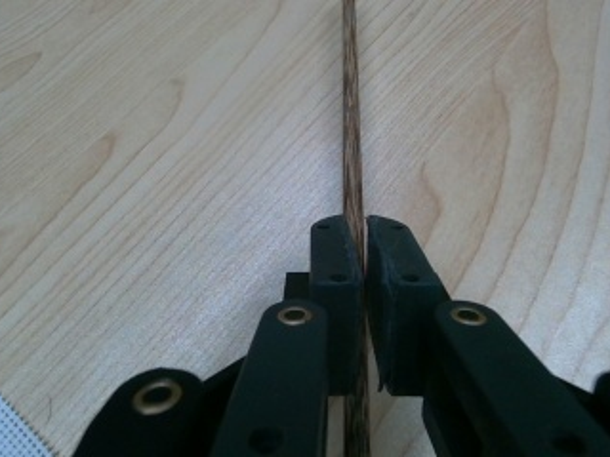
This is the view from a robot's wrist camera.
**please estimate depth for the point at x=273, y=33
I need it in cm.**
16.7 cm

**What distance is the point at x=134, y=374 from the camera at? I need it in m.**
0.108 m

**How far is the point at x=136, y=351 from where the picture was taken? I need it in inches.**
4.3 in

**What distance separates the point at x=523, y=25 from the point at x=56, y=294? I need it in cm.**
19.4 cm

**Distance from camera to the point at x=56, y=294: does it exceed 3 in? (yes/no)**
Yes

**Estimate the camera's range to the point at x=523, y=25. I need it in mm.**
164 mm

